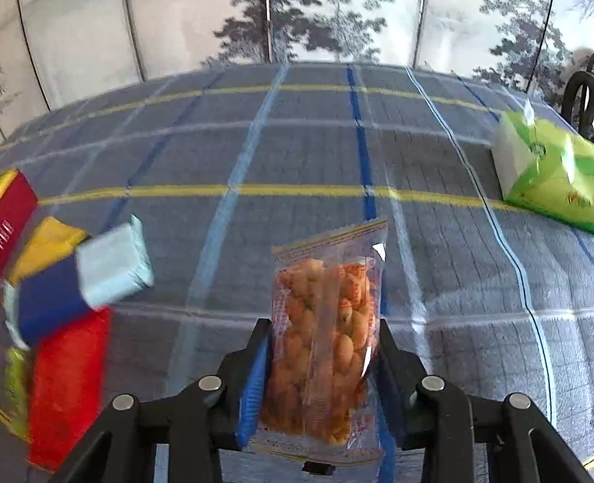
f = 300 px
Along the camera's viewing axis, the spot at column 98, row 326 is 14.7cm out.
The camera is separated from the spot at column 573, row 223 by 18.5cm.
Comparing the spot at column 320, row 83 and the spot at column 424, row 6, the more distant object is the spot at column 424, row 6.
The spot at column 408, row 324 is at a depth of 14.9cm.
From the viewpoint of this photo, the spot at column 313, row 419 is 8.6cm away.
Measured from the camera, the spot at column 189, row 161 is 25.9cm away.
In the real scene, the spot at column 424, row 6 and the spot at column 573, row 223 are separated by 90.1cm, point to point.
